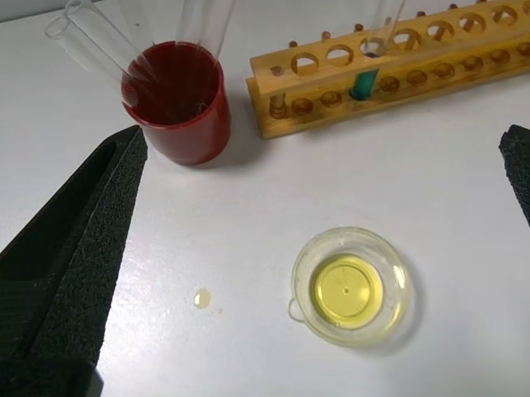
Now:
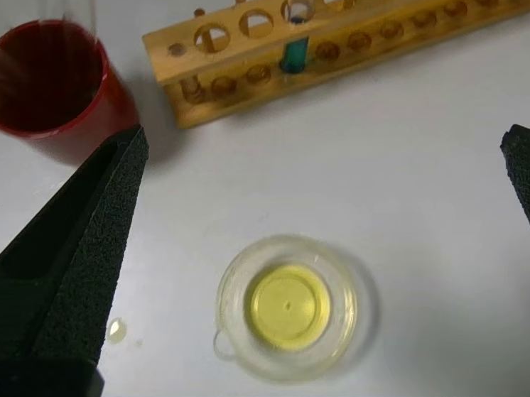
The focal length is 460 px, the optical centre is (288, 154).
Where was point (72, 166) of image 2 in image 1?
[176, 161]
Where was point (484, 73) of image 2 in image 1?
[523, 111]
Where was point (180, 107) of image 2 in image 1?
[265, 121]
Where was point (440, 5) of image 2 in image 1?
[486, 52]
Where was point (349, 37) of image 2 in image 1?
[409, 74]
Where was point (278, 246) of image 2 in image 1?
[341, 238]
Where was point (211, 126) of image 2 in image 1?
[289, 138]
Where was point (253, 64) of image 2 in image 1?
[327, 90]
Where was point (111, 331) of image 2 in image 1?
[198, 297]
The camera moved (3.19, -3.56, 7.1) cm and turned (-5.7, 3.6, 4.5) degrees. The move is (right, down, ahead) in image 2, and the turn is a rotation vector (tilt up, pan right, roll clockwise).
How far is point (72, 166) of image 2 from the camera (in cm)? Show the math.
Same point in image 1: (176, 161)
Lens distortion: small
With the camera's turn undone = (176, 161) rotated by (5.7, -3.6, -4.5) degrees = (144, 125)
Disparity in x = 144 - 72 = 72 px
Pixels from centre = 144 - 288 = -144 px
Depth = (focal length * move right - pixels from centre * move ahead) / disparity = (460 * 3.19 - (-144) * 7.1) / 72 = (1467.4 - (-1022.4)) / 72 = 2489.8 / 72 = 34.6 cm
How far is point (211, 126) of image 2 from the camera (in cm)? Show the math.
Same point in image 1: (289, 138)
Lens distortion: small
With the camera's turn undone = (289, 138) rotated by (5.7, -3.6, -4.5) degrees = (257, 93)
Disparity in x = 257 - 211 = 46 px
Pixels from centre = 257 - 288 = -31 px
Depth = (focal length * move right - pixels from centre * move ahead) / disparity = (460 * 3.19 - (-31) * 7.1) / 46 = (1467.4 - (-220.1)) / 46 = 1687.5 / 46 = 36.7 cm
